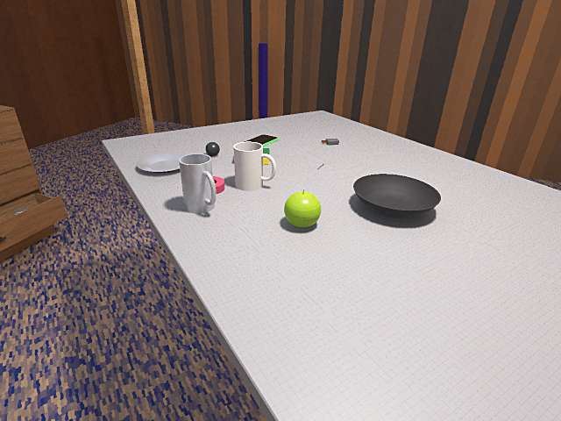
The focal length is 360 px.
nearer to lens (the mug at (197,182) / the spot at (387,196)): The mug at (197,182).
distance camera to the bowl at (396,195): 86.1 centimetres.
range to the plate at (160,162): 101.7 centimetres.
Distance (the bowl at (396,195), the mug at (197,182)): 47.0 centimetres.
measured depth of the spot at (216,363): 148.7 centimetres.
